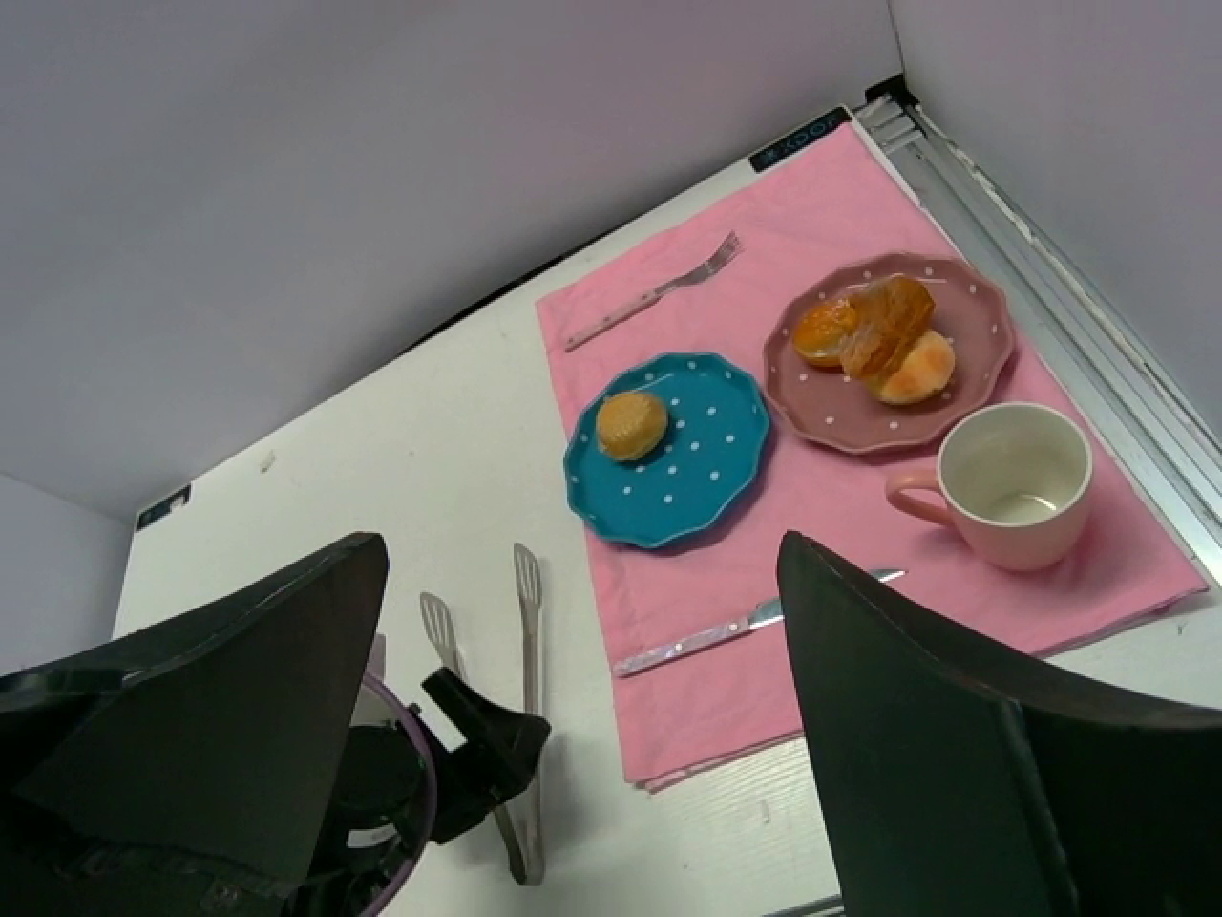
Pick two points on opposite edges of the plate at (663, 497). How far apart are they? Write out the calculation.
Actual size ≈ 19.2 cm
Edge pixels: (590, 525), (743, 372)
Apparent size = √((743 - 590)² + (525 - 372)²) = 216 px
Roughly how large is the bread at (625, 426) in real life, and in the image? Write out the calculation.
Actual size ≈ 6.4 cm
Edge pixels: (596, 426), (667, 426)
Apparent size = 667 - 596 = 71 px
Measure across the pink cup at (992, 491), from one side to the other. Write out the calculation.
Actual size ≈ 9.1 cm
Edge pixels: (965, 539), (1042, 407)
Apparent size = √((1042 - 965)² + (539 - 407)²) = 153 px
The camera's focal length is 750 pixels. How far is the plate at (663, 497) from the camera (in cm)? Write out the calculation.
Depth = focal length × actual size / apparent size = 750 × 19.2 / 216 = 66.7 cm
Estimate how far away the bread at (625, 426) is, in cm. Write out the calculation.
Depth = focal length × actual size / apparent size = 750 × 6.4 / 71 = 67.6 cm
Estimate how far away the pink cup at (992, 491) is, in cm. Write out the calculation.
Depth = focal length × actual size / apparent size = 750 × 9.1 / 153 = 44.6 cm
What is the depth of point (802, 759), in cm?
50.9
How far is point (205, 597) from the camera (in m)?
0.921
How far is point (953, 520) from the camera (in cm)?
47.7
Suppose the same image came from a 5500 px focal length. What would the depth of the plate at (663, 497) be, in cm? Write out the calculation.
Depth = focal length × actual size / apparent size = 5500 × 19.2 / 216 = 488.9 cm
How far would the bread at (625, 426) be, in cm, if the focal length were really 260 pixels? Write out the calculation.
Depth = focal length × actual size / apparent size = 260 × 6.4 / 71 = 23.4 cm
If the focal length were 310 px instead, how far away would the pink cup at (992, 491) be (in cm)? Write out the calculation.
Depth = focal length × actual size / apparent size = 310 × 9.1 / 153 = 18.4 cm
